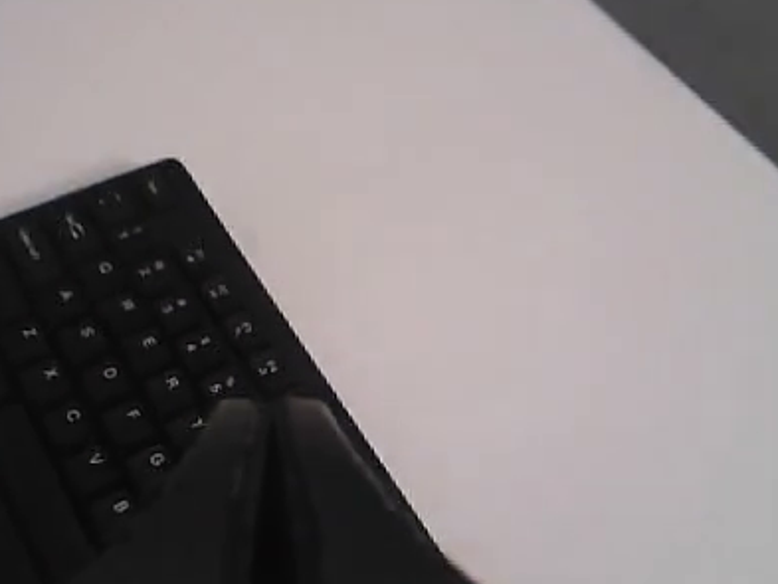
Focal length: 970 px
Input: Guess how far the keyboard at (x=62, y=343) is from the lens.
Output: Around 14.6 inches.
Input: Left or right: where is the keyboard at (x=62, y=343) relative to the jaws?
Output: Easy: left.
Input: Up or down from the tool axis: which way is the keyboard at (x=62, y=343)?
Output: You'd move down.
